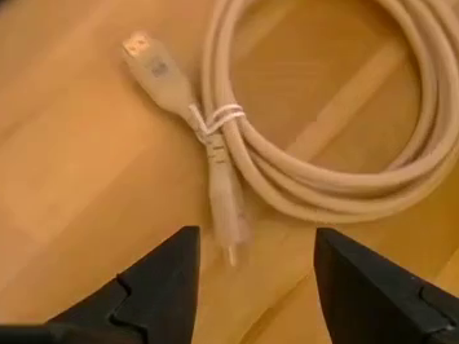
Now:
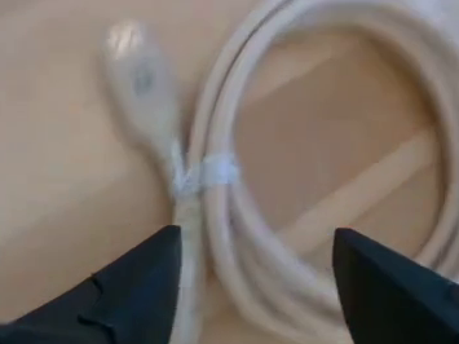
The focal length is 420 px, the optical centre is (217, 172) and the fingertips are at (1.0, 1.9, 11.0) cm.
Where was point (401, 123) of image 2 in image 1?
[370, 37]
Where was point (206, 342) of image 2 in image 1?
[257, 234]
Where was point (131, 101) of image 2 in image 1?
[153, 85]
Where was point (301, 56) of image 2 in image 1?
[270, 13]
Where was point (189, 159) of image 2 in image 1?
[205, 112]
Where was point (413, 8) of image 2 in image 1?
out of view
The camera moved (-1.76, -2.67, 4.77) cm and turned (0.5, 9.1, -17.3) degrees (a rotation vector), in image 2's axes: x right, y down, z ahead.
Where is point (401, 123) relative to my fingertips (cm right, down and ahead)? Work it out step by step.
Same point in image 1: (370, 37)
Lens distortion: small
Without the rotation = (370, 37) rotated by (-0.5, -9.1, 17.3) degrees = (329, 87)
Disparity in x = 329 - 401 = -72 px
Pixels from centre = 329 - 217 = 112 px
Depth = (focal length * move right - pixels from centre * move ahead) / disparity = (420 * (-1.76) - 112 * 4.77) / (-72) = (-739.2 - 534.24) / (-72) = -1273.44 / (-72) = 17.7 cm
Right of the camera = (x - centre x) * depth / focal length = (401 - 217) * 17.7 / 420 = 7.8 cm
Down from the camera = (y - centre y) * depth / focal length = (123 - 172) * 17.7 / 420 = -2.1 cm
Offset = (right, down, depth) - fingertips = (7.8, -2.1, 17.7) - (1.0, 1.9, 11.0) = (6.8, -4.0, 6.7) cm
Between the fingers? no
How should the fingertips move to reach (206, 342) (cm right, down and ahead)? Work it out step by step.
Same point in image 1: (257, 234)
Lens distortion: small
Without the rotation = (257, 234) rotated by (-0.5, -9.1, 17.3) degrees = (170, 237)
Disparity in y = 237 - 342 = -105 px
Pixels from centre = 237 - 172 = 65 px
Depth = (focal length * move down - pixels from centre * move ahead) / disparity = (420 * (-2.67) - 65 * 4.77) / (-105) = (-1121.4 - 310.05) / (-105) = -1431.45 / (-105) = 13.6 cm
Right of the camera = (x - centre x) * depth / focal length = (206 - 217) * 13.6 / 420 = -0.4 cm
Down from the camera = (y - centre y) * depth / focal length = (342 - 172) * 13.6 / 420 = 5.5 cm
Offset = (right, down, depth) - fingertips = (-0.4, 5.5, 13.6) - (1.0, 1.9, 11.0) = (-1.4, 3.6, 2.6) cm
Between the fingers? no
